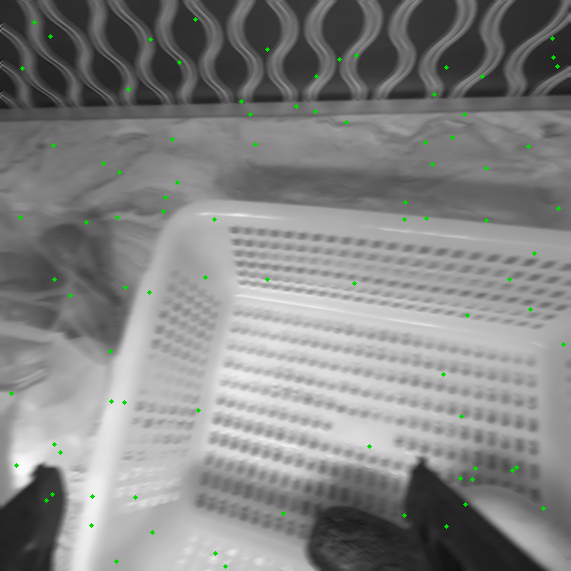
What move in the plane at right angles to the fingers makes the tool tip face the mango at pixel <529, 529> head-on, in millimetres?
188 mm right; 137 mm down

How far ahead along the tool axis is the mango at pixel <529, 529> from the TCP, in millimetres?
67 mm

